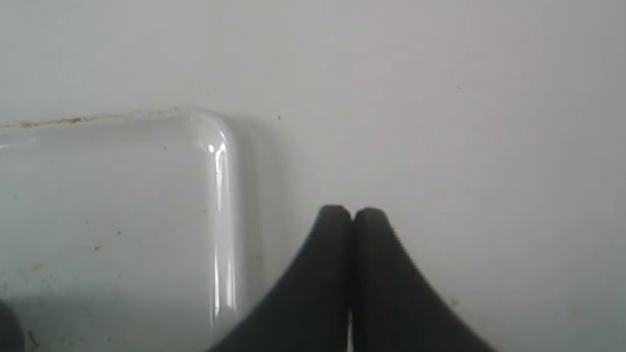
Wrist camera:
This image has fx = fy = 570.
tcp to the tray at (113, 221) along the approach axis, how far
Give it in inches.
6.2
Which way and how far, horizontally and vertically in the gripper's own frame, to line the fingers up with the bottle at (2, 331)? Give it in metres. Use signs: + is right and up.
-0.149, -0.107
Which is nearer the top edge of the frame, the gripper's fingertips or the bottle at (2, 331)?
the gripper's fingertips
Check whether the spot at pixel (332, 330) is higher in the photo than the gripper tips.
no
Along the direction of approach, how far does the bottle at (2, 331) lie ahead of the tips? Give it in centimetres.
9.8
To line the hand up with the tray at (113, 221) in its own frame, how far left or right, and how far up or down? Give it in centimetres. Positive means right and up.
-12.2, -9.1
